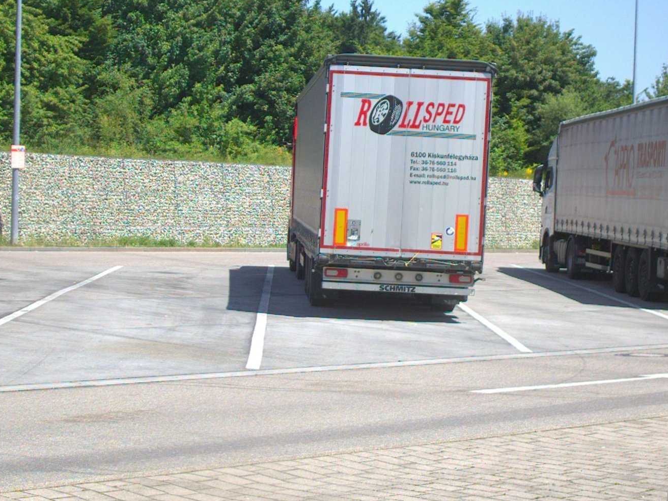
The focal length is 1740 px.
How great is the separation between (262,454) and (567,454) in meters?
2.01

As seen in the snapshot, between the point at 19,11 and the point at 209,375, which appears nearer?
the point at 209,375

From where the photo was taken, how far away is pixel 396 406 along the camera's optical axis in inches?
598

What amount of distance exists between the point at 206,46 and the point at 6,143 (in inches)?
380

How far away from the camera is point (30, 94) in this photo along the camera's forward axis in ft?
170

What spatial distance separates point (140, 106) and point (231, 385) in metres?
38.6

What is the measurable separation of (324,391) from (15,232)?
32795mm

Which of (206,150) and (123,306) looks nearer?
(123,306)

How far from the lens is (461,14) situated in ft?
230

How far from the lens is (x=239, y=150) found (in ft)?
190

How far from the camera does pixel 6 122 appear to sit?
51147 mm

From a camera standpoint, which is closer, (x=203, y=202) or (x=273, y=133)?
(x=203, y=202)

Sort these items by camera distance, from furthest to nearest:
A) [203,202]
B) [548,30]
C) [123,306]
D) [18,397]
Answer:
[548,30] > [203,202] > [123,306] > [18,397]

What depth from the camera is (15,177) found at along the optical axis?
48.5 metres

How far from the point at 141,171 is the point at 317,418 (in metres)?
38.5

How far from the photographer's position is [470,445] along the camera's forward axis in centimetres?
1107

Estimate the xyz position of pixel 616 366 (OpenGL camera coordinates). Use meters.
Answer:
(3.28, -1.34, -20.31)

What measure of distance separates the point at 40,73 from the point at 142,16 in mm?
5218

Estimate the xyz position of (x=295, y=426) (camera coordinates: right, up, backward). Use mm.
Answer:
(-295, -1332, -13239)

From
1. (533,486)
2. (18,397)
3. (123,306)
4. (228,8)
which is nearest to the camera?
(533,486)

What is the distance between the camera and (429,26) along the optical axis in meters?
71.9

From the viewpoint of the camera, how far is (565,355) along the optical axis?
73.5ft

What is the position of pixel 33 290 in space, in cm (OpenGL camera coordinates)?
(-513, -67, -2970)
